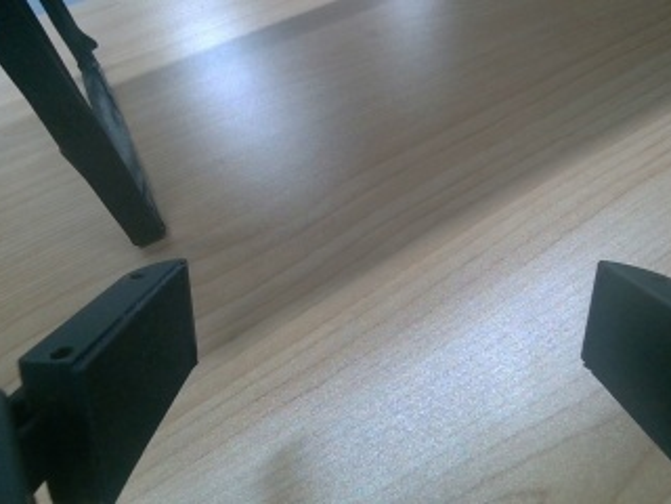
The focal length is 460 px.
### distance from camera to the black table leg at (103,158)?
Roughly 15.3 cm

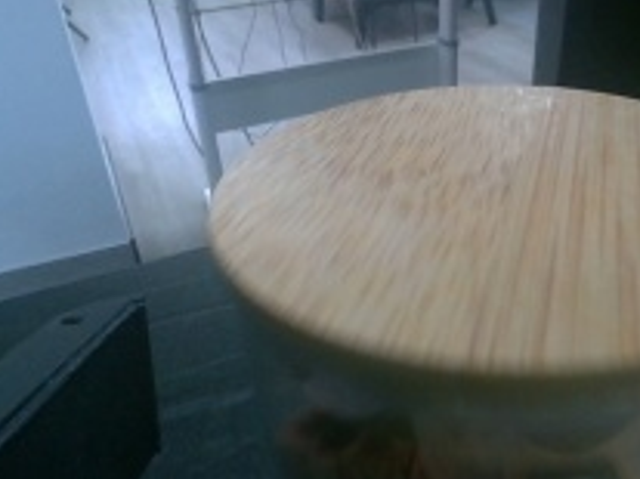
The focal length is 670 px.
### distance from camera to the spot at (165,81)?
Roughly 310.3 cm

